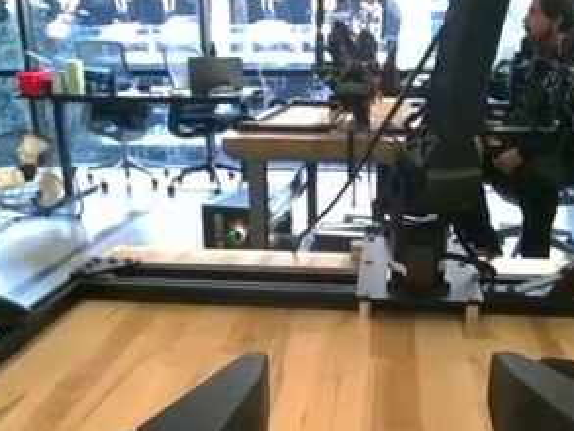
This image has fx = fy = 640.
Q: Depth of the spot at column 259, row 59 from the viewer?
A: 4243 mm
Q: Tell me the distance between the camera and the spot at column 149, row 96.
A: 4009 mm
Q: What is the distance between the camera and the spot at column 526, row 375?
A: 91 mm
Q: Determine the distance from the spot at column 369, row 337 to the spot at column 157, row 275.
A: 274 mm
Q: depth of the spot at column 157, row 275
A: 740 mm
Q: What distance separates the spot at column 187, row 337 from the spot at column 526, row 375?
A: 539 mm
Q: In this picture, how far from the camera is the spot at column 459, row 267?
A: 673 mm
